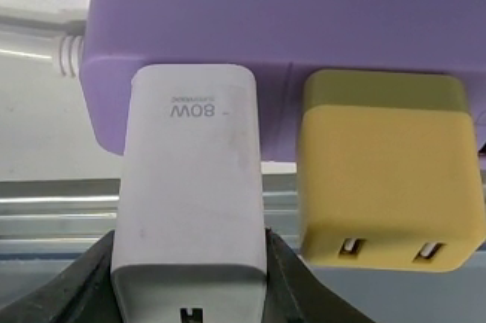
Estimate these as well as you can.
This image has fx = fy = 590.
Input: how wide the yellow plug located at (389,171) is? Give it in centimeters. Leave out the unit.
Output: 4.0
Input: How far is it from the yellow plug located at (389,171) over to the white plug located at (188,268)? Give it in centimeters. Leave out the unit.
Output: 5.0
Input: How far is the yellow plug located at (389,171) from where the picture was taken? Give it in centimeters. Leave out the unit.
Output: 12.9
